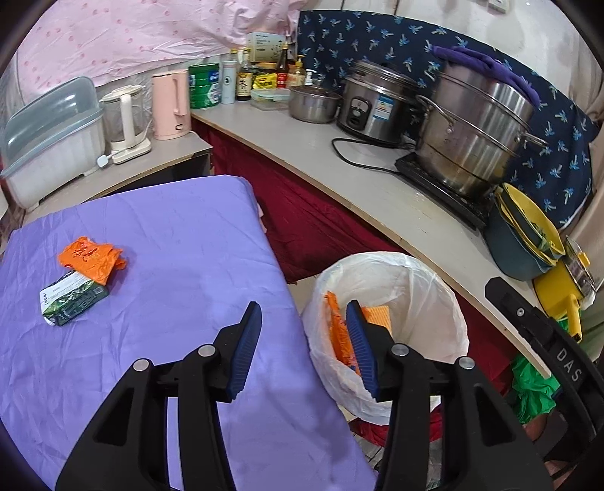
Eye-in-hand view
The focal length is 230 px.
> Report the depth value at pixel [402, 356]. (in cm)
Close to 7.1cm.
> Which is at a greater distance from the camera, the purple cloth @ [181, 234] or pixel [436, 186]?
Pixel [436, 186], I'd say.
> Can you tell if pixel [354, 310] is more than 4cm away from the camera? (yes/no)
Yes.
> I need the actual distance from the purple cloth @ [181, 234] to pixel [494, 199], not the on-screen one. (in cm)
66.9cm or so.
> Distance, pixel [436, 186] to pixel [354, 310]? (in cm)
That's roughly 49.8cm.
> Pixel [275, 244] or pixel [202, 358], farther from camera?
My answer is pixel [275, 244].
